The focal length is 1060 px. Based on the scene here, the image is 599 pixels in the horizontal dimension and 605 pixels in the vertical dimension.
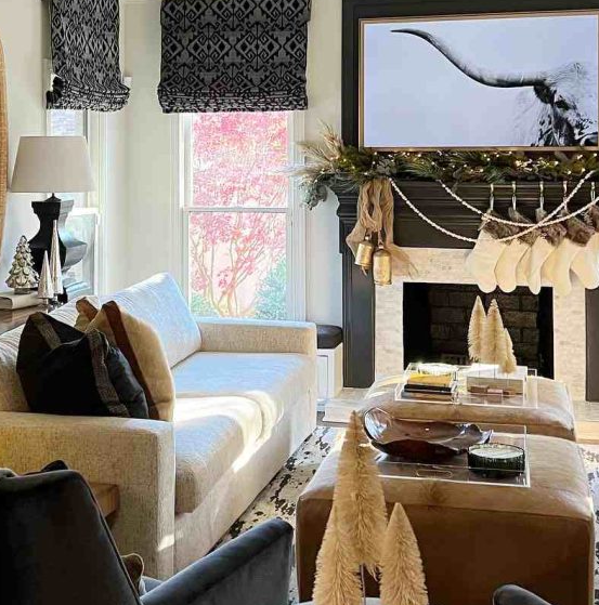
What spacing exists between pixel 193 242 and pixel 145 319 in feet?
6.52

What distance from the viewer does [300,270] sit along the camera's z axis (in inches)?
260

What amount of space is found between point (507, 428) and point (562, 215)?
2.24 m

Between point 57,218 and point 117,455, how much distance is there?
7.31 ft

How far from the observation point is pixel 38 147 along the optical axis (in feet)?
16.4

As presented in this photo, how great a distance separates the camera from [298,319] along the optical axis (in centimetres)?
668

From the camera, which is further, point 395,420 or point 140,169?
point 140,169

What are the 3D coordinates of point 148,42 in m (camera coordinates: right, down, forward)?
(-0.95, -1.64, 6.65)

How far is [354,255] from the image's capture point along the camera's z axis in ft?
20.9

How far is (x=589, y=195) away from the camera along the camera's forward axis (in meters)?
5.99

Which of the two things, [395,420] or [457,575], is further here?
[395,420]

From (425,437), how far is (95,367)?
1148 millimetres

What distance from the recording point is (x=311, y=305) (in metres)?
6.66

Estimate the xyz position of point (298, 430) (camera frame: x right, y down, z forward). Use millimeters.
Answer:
(-7, 644, 5308)

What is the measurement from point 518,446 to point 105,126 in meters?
3.82

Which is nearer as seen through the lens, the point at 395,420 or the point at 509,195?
the point at 395,420

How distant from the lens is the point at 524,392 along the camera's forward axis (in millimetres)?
4492

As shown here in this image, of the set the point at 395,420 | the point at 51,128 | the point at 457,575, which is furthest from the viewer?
the point at 51,128

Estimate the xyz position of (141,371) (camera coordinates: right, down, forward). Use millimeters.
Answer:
(-563, 247, 3726)

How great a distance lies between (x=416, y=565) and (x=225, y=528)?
237 cm

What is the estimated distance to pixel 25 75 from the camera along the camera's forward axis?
5.46m

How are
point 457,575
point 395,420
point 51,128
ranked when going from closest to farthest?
point 457,575 → point 395,420 → point 51,128

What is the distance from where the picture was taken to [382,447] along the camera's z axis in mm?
3472
